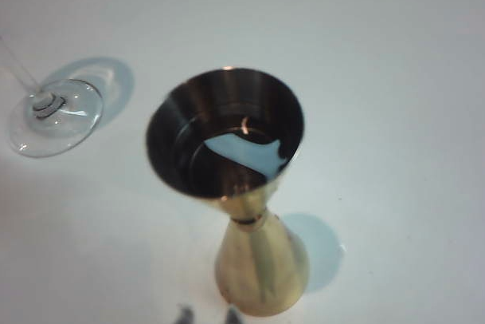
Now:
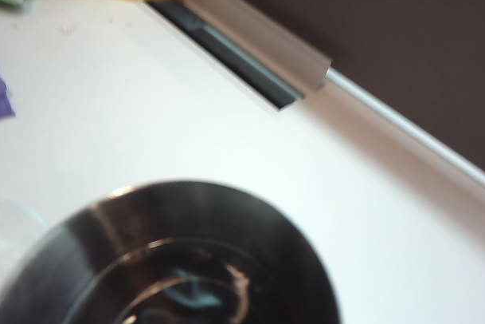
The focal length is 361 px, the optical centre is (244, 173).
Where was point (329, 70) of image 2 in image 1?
out of view
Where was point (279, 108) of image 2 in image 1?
out of view
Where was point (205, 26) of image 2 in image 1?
out of view
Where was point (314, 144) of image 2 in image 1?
out of view
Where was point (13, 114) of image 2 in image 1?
out of view
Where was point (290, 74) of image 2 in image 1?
out of view
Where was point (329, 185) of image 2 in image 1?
out of view
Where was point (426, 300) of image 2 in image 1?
out of view
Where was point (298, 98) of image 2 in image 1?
out of view
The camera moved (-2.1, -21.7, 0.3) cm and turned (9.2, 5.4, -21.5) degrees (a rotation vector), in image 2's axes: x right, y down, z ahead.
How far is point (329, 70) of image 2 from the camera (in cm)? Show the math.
In image 1: out of view, so can't triangulate
Depth ≈ 59.0 cm
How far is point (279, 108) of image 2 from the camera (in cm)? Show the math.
In image 1: out of view, so can't triangulate
Depth ≈ 52.8 cm
